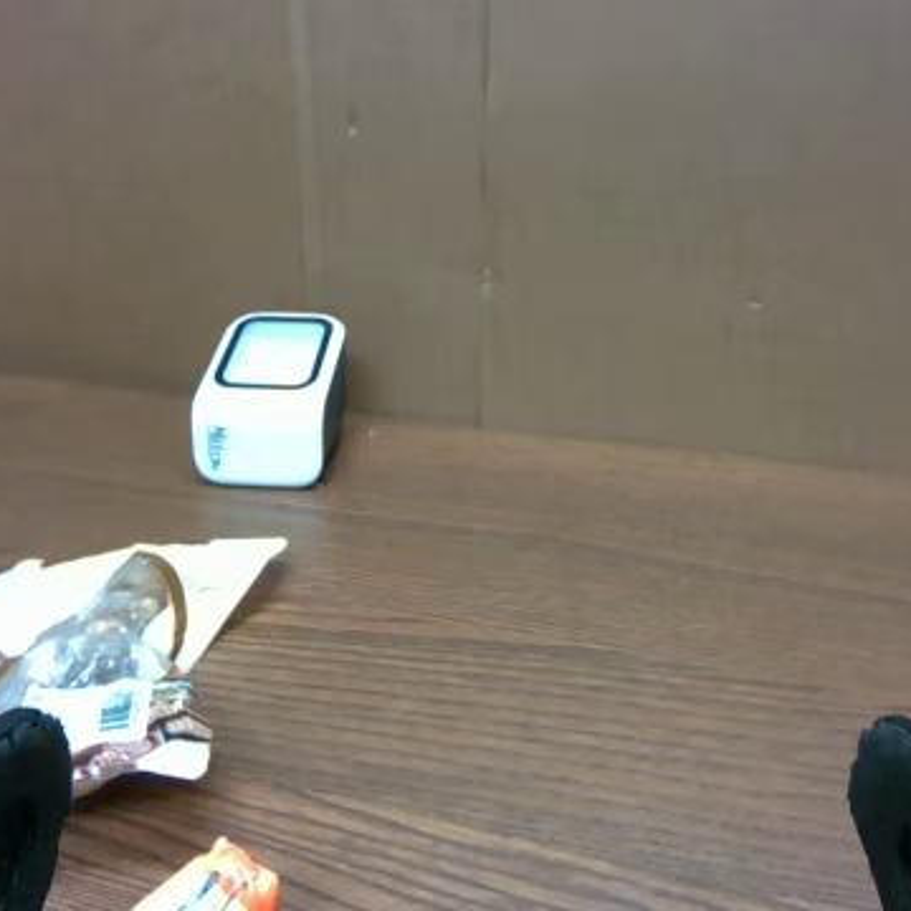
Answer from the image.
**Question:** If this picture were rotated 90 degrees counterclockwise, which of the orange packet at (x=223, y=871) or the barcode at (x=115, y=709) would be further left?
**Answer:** The barcode

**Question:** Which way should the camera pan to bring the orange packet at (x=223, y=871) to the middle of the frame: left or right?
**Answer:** Left

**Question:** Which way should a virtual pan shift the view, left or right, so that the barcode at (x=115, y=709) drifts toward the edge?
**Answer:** Right

